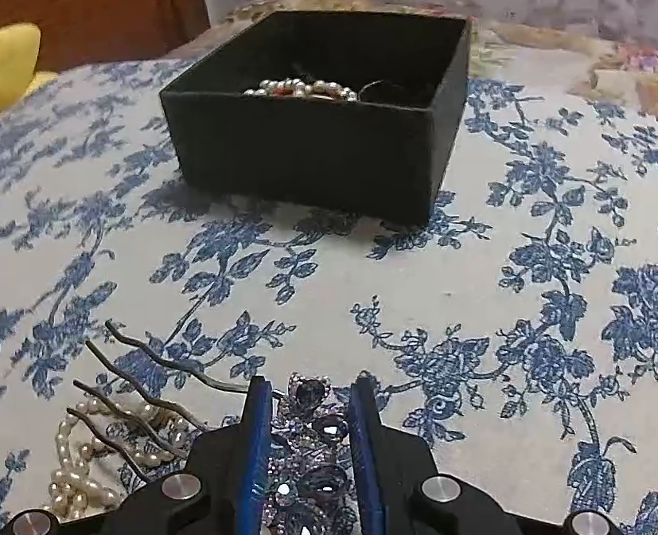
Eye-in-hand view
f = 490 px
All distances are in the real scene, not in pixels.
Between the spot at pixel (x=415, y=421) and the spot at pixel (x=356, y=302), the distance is 5.4 cm.
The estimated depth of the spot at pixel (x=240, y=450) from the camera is 9.2 cm.
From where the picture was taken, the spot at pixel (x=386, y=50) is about 28.2 cm away.
